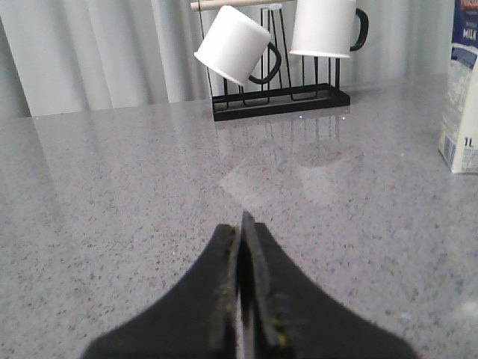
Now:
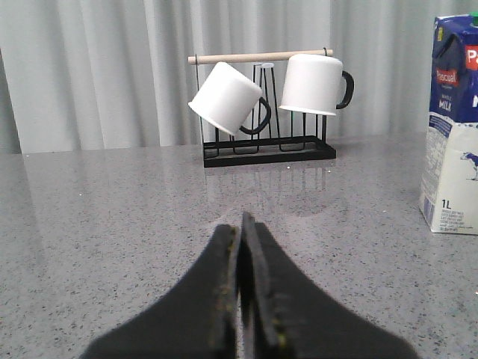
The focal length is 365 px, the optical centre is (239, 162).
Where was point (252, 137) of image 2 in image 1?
[262, 87]
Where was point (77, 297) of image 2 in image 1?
[94, 249]
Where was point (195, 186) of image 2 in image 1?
[206, 140]
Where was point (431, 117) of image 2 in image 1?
[453, 49]
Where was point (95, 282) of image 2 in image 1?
[112, 235]
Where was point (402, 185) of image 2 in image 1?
[420, 128]
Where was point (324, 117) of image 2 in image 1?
[337, 60]
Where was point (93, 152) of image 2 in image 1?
[102, 111]
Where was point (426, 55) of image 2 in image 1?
out of view
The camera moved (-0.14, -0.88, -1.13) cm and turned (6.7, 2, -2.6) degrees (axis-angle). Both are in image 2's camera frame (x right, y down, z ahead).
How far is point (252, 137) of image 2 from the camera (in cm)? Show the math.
In image 1: (262, 87)
Lens distortion: small
Corrected for the turn = (262, 87) rotated by (-6.7, -2, 2.6) degrees = (251, 132)
Shift in y = 132 - 137 = -5 px, too small to triangulate
Depth by eye ≈ 72.8 cm
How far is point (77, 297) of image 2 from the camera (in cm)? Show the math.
In image 1: (94, 249)
Lens distortion: small
Corrected for the turn = (94, 249) rotated by (-6.7, -2, 2.6) degrees = (69, 290)
Shift in x = 69 - 77 = -8 px, too small to triangulate
Depth by eye ≈ 29.0 cm
